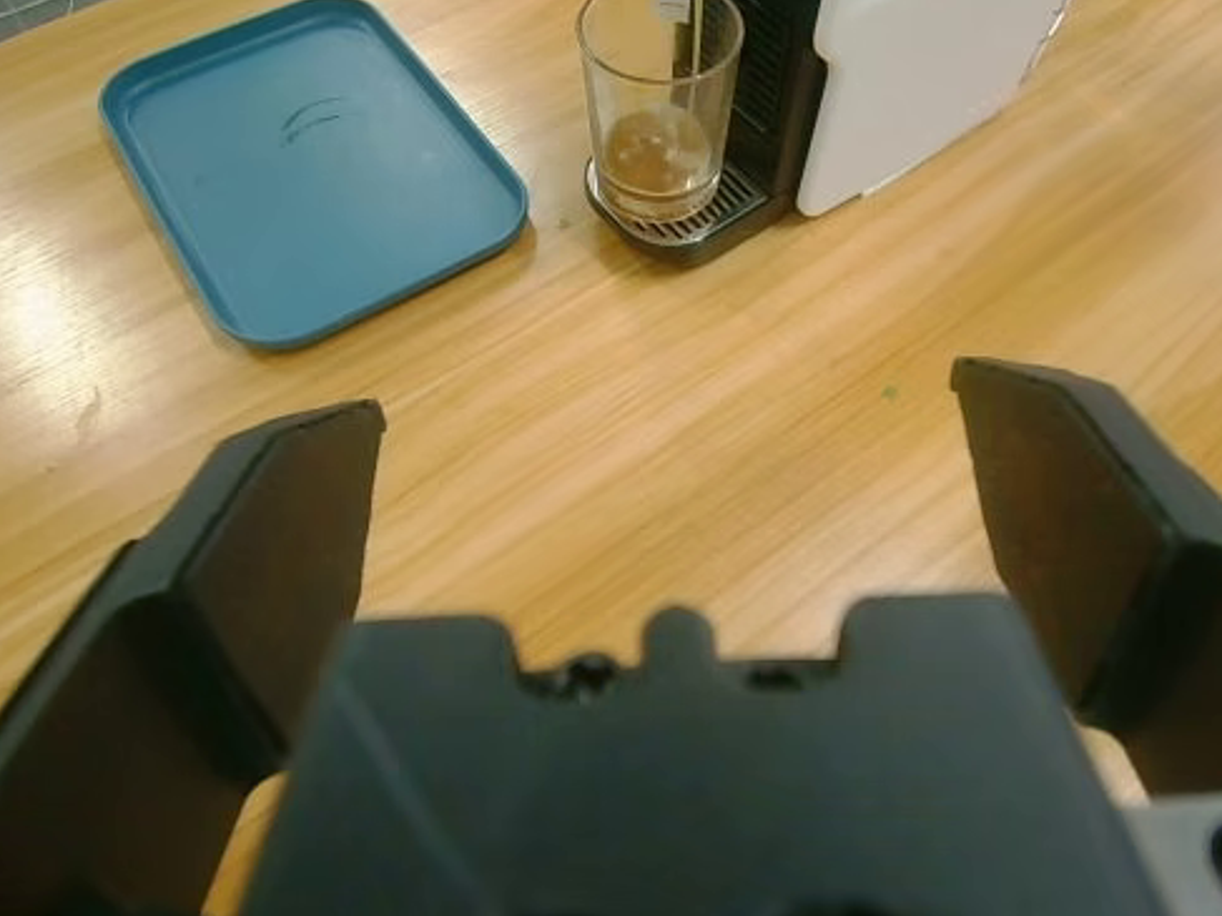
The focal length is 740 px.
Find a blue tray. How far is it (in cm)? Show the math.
Location: (319, 181)
Edge pixels: (166, 232), (444, 93)
Span in the image = sqrt((444 - 166)^2 + (232 - 93)^2) = 311 px
True span: about 17.1 cm
Depth = focal length * true span / span in the image = 740 * 17.1 / 311 = 40.7 cm
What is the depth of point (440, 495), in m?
0.336
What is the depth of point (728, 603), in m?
0.319
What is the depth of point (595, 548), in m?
0.328
